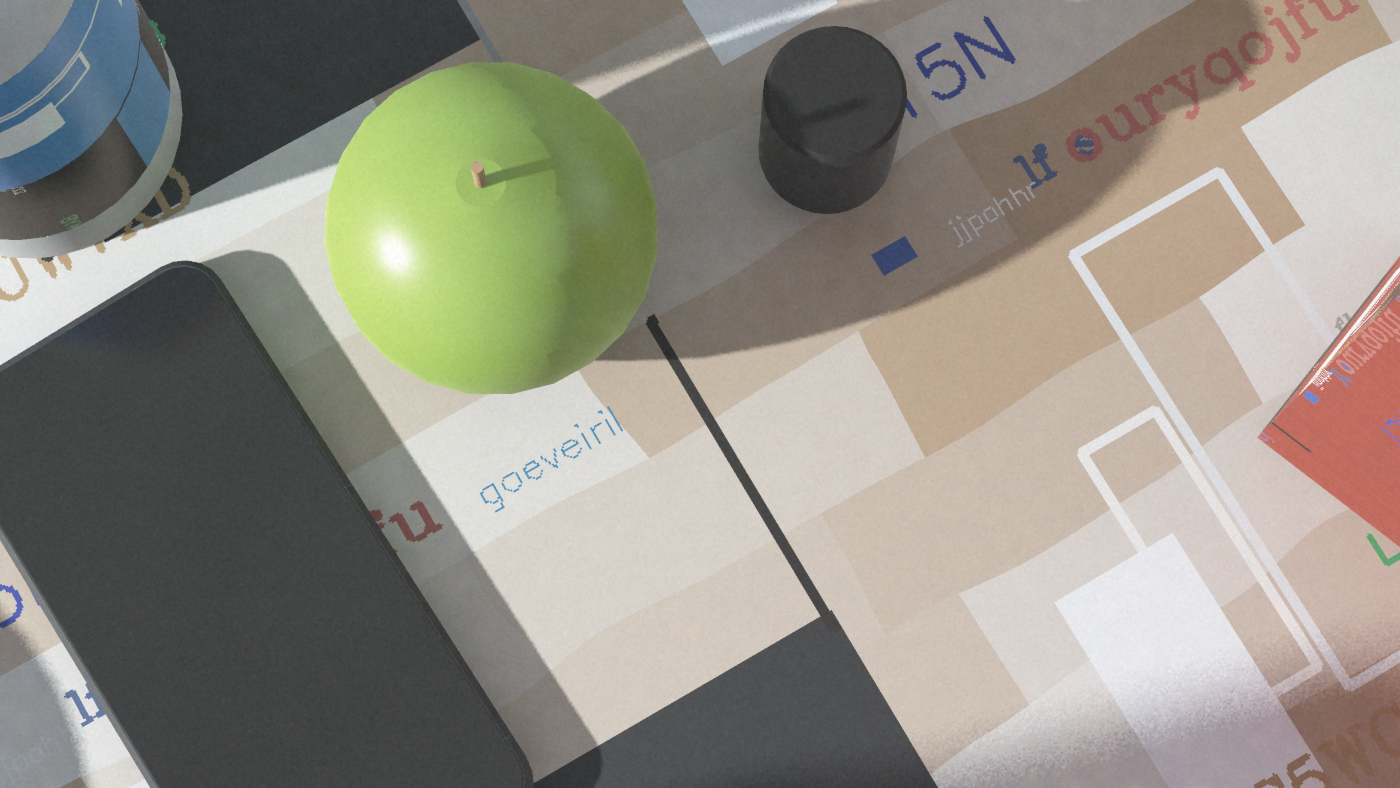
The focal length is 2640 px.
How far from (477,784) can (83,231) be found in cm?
15.2

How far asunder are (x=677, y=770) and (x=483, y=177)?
13.8 cm

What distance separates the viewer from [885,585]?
0.583 metres

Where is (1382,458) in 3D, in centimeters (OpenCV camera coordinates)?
(14.1, 1.3, 54.6)

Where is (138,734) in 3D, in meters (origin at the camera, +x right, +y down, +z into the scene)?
(-0.121, 0.073, 0.566)

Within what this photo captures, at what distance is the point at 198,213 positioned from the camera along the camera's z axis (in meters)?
0.602

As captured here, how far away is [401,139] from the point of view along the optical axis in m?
0.542

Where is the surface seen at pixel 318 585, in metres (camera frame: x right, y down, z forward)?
(-0.083, 0.042, 0.574)

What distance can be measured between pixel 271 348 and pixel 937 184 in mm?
156

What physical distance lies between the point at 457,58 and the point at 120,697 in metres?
0.164

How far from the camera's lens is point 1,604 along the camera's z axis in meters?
0.581

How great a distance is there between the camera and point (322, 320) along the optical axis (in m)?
0.596

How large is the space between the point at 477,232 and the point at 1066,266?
0.144 metres

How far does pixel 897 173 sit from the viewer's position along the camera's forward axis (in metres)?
0.605

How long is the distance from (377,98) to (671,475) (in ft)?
0.366

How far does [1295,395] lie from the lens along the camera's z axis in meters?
0.566

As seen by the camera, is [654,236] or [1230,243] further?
[1230,243]

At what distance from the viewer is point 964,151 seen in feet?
1.988

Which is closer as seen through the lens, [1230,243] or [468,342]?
[468,342]

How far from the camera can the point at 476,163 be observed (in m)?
0.525
